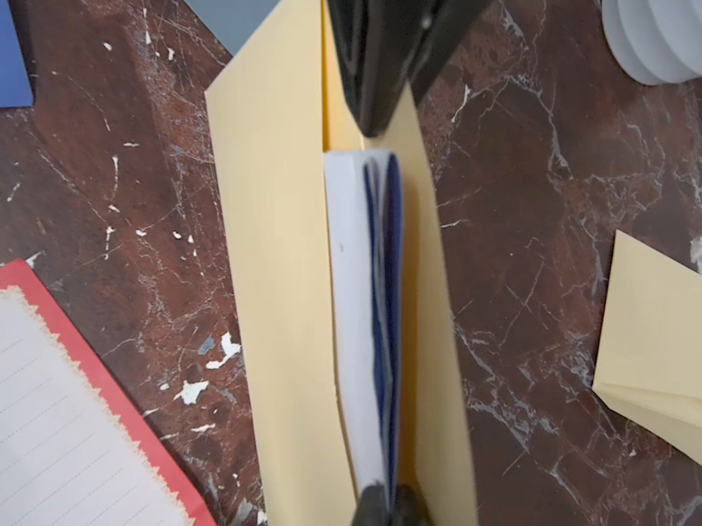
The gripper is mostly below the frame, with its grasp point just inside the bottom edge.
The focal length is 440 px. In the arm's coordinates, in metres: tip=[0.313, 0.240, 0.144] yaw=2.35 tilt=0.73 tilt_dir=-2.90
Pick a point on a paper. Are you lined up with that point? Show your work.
Paper: pixel (690, 342)
Spot straight below the gripper: (387, 504)
Offset right in the picture ≈ 0.323 m
Offset up in the picture ≈ 0.027 m
Picture right, in the arm's axes = (cos(yaw), sin(yaw)) = (cos(2.35), sin(2.35)) = (-0.703, 0.711)
Picture up, in the arm's axes = (-sin(yaw), cos(yaw)) = (-0.711, -0.703)
Move = offset right × picture right + offset up × picture up = 0.323 × (-0.703, 0.711) + 0.027 × (-0.711, -0.703) = (-0.246, 0.211) m
Goal = tip + move = (0.313, 0.240) + (-0.246, 0.211) = (0.067, 0.451) m
Length of the move = √((-0.246)² + 0.211²) = 0.324 m
Lined up (within 0.02 m)? 0.324 ≥ 0.02, so no
